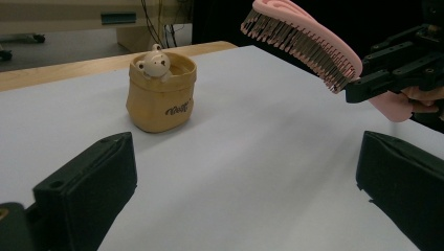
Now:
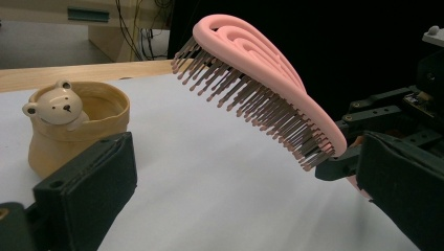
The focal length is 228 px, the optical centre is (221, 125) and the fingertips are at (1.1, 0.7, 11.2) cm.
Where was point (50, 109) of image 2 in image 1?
[153, 64]
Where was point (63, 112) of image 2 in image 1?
[160, 66]
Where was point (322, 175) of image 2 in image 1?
[351, 98]
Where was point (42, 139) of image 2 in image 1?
[141, 92]
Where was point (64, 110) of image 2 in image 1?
[161, 64]
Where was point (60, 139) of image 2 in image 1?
[155, 90]
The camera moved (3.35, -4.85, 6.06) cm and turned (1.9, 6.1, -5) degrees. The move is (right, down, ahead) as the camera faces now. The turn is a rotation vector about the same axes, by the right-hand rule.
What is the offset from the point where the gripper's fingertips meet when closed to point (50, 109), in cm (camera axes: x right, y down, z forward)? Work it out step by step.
In image 1: (153, 64)
Lens distortion: small
Without the rotation = (153, 64) rotated by (-1.9, -6.1, 5) degrees = (132, 63)
Parallax in x = 132 - 50 = 82 px
Pixels from centre = 132 - 221 = -89 px
Depth = (focal length * move right - pixels from centre * move ahead) / parallax = (228 * 3.35 - (-89) * 6.06) / 82 = (763.8 - (-539.34)) / 82 = 1303.14 / 82 = 15.9 cm
Right of the camera ≈ -12.1 cm
Down from the camera ≈ -1.1 cm
From the fingertips = (right, down, depth) - fingertips = (-12.1, -1.1, 15.9) - (1.1, 0.7, 11.2) = (-13.2, -1.8, 4.7) cm
Between the fingers? no
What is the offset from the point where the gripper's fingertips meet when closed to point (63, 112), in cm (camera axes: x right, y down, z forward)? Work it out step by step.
In image 1: (160, 66)
Lens distortion: small
Without the rotation = (160, 66) rotated by (-1.9, -6.1, 5) degrees = (139, 66)
Parallax in x = 139 - 63 = 76 px
Pixels from centre = 139 - 221 = -82 px
Depth = (focal length * move right - pixels from centre * move ahead) / parallax = (228 * 3.35 - (-82) * 6.06) / 76 = (763.8 - (-496.92)) / 76 = 1260.72 / 76 = 16.6 cm
Right of the camera = (x - centre x) * depth / focal length = (63 - 221) * 16.6 / 228 = -11.5 cm
Down from the camera = (y - centre y) * depth / focal length = (112 - 125) * 16.6 / 228 = -0.9 cm
From the fingertips = (right, down, depth) - fingertips = (-11.5, -0.9, 16.6) - (1.1, 0.7, 11.2) = (-12.6, -1.6, 5.4) cm
Between the fingers? no
